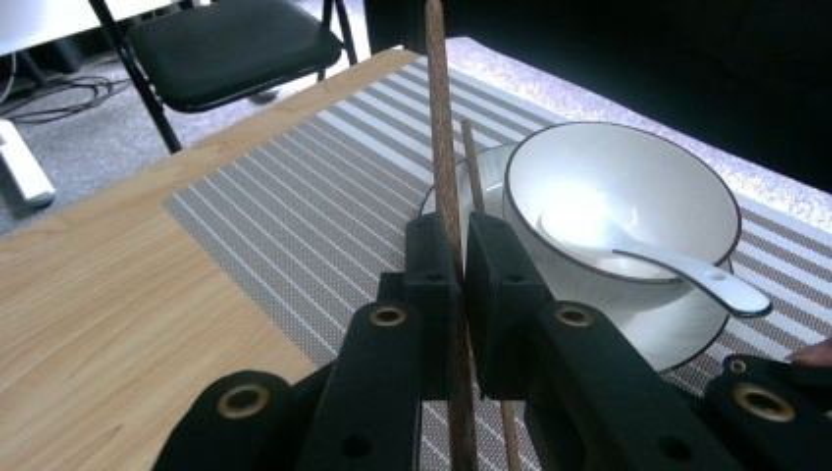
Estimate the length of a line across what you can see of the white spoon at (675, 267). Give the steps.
Actual span ≈ 12.6 cm
Edge pixels: (542, 214), (769, 306)
Span in the image = sqrt((769 - 542)^2 + (306 - 214)^2) = 245 px
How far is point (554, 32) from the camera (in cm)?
114.0
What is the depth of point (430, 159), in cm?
34.7
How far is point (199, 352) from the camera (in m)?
0.240
